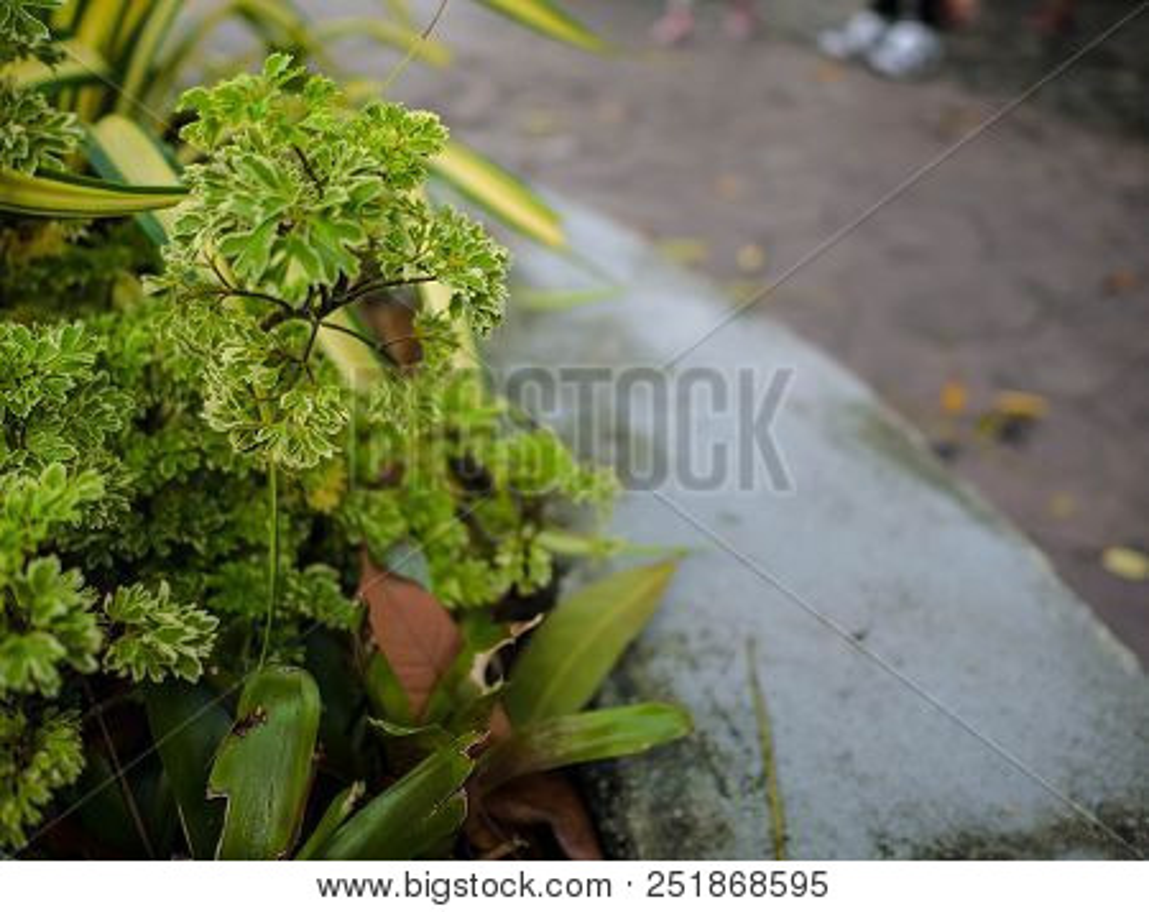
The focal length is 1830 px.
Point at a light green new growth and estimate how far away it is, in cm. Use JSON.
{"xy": [307, 254], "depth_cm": 68.1}
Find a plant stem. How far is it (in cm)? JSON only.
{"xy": [767, 754], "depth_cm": 89.9}
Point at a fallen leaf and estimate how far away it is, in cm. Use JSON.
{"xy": [409, 632], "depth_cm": 87.5}
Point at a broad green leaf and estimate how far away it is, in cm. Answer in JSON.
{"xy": [580, 739], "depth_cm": 86.7}
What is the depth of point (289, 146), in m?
0.72
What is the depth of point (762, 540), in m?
1.04
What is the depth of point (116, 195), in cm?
88.1
